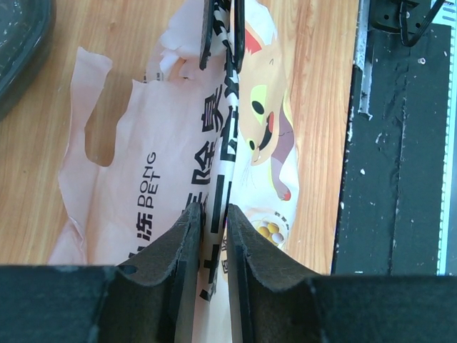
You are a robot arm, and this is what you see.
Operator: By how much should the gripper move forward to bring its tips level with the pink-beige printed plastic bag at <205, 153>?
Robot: About 2.6 centimeters.
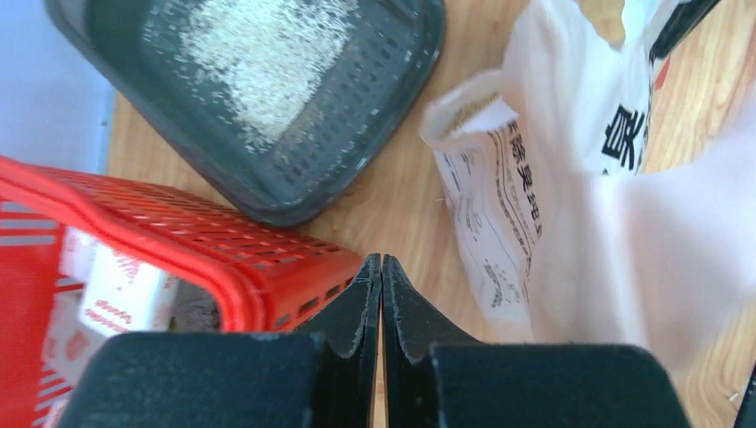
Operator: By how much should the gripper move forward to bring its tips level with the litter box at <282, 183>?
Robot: About 15.3 centimeters.
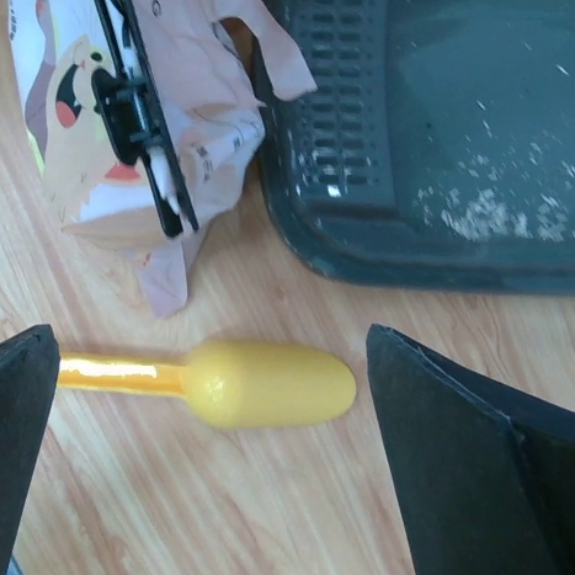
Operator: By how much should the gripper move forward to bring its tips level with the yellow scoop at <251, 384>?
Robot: About 7.9 centimeters.
